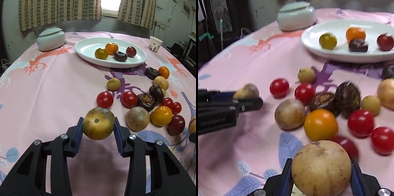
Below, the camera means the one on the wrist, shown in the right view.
The estimated depth of the tan speckled fruit at (321, 169) from the camera is nine centimetres.
The estimated depth of the surface at (359, 185) from the camera is seven centimetres.
The estimated depth of the surface at (309, 32) from the camera is forty centimetres.
